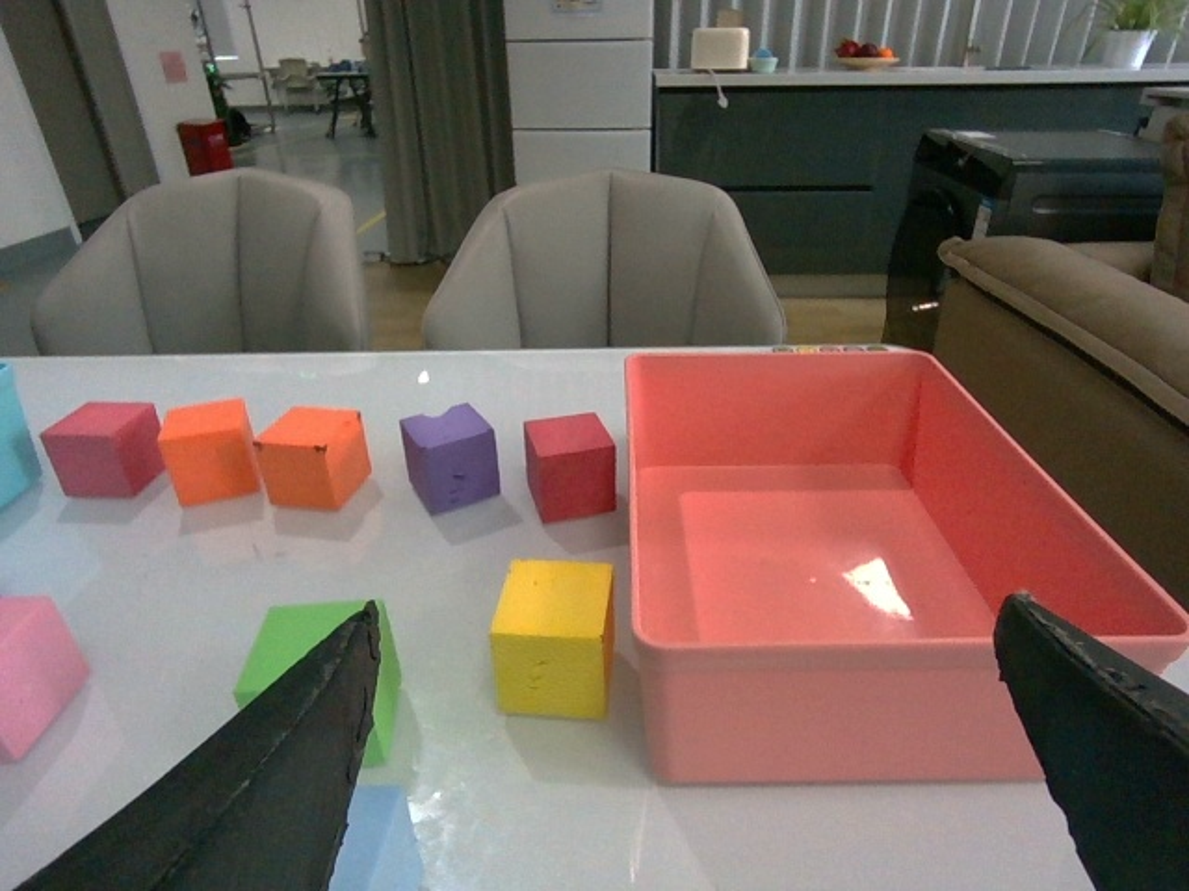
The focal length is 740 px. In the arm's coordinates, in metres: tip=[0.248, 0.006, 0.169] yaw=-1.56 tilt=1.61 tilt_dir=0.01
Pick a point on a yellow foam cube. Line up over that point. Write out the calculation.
Yellow foam cube: pixel (554, 613)
Spot straight below the gripper: below the image
Gap right in the image ≈ -0.037 m
Gap up in the image ≈ 0.228 m
Image right, in the arm's axes = (cos(yaw), sin(yaw)) = (cos(-1.56), sin(-1.56)) = (0.011, -1.000)
Image up, in the arm's axes = (-sin(yaw), cos(yaw)) = (1.000, 0.011)
Move = gap right × image right + gap up × image up = -0.037 × (0.011, -1.000) + 0.228 × (1.000, 0.011) = (0.228, 0.040) m
Target = tip + move = (0.248, 0.006) + (0.228, 0.040) = (0.476, 0.046) m
Length of the move = √(0.228² + 0.040²) = 0.231 m
Lined up to begin with (within 0.02 m)? 0.231 ≥ 0.02, so no
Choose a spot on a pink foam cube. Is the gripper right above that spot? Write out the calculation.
Pink foam cube: pixel (43, 667)
Spot straight below the gripper: below the image
Gap right in the image ≈ -0.317 m
Gap up in the image ≈ 0.221 m
Image right, in the arm's axes = (cos(yaw), sin(yaw)) = (cos(-1.56), sin(-1.56)) = (0.011, -1.000)
Image up, in the arm's axes = (-sin(yaw), cos(yaw)) = (1.000, 0.011)
Move = gap right × image right + gap up × image up = -0.317 × (0.011, -1.000) + 0.221 × (1.000, 0.011) = (0.218, 0.319) m
Target = tip + move = (0.248, 0.006) + (0.218, 0.319) = (0.466, 0.325) m
Length of the move = √(0.218² + 0.319²) = 0.386 m
Lined up (within 0.02 m)? 0.386 ≥ 0.02, so no
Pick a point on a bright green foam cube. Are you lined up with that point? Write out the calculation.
Bright green foam cube: pixel (294, 630)
Spot straight below the gripper: below the image
Gap right in the image ≈ -0.170 m
Gap up in the image ≈ 0.217 m
Image right, in the arm's axes = (cos(yaw), sin(yaw)) = (cos(-1.56), sin(-1.56)) = (0.011, -1.000)
Image up, in the arm's axes = (-sin(yaw), cos(yaw)) = (1.000, 0.011)
Move = gap right × image right + gap up × image up = -0.170 × (0.011, -1.000) + 0.217 × (1.000, 0.011) = (0.215, 0.172) m
Target = tip + move = (0.248, 0.006) + (0.215, 0.172) = (0.463, 0.178) m
Length of the move = √(0.215² + 0.172²) = 0.275 m
Lined up (within 0.02 m)? 0.275 ≥ 0.02, so no
